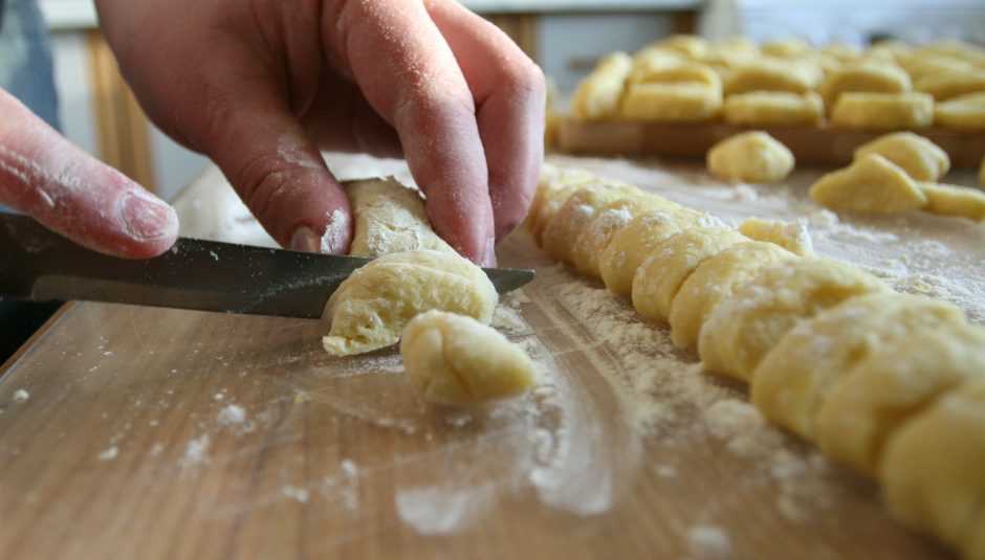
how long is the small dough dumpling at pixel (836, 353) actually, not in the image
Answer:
Around 42 millimetres long.
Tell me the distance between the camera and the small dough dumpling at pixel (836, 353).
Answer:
235 millimetres, roughly.
